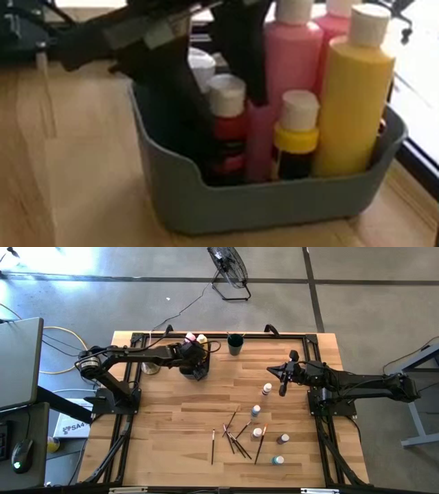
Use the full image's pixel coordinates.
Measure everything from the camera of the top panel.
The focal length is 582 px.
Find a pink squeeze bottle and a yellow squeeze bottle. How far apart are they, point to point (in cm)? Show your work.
Pink squeeze bottle: pixel (294, 74), depth ≈ 43.2 cm
Yellow squeeze bottle: pixel (355, 90), depth ≈ 41.8 cm
Difference in the image plane ≈ 4.6 cm
Depth difference = 43.2 - 41.8 = 1.4 cm
Distance = √(difference in the image plane² + depth difference²) = √(4.6² + 1.4²) = 4.8 cm
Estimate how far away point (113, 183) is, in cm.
48.2
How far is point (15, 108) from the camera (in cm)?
56.3
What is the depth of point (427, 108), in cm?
269.1
